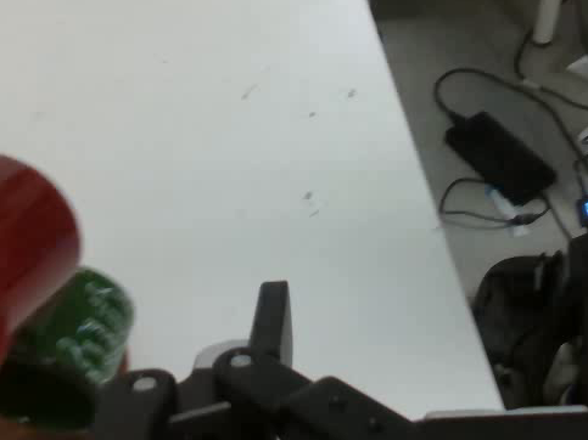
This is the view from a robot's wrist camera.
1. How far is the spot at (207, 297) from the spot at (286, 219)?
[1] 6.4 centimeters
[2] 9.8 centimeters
2
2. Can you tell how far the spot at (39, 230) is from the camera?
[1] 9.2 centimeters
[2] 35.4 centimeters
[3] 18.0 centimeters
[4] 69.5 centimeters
2
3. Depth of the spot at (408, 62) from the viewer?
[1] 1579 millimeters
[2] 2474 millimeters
1
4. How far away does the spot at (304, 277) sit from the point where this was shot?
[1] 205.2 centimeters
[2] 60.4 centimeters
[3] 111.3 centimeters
2
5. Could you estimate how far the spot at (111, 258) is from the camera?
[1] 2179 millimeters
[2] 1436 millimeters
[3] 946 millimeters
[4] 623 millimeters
4
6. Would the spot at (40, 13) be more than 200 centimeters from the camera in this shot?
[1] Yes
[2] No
2
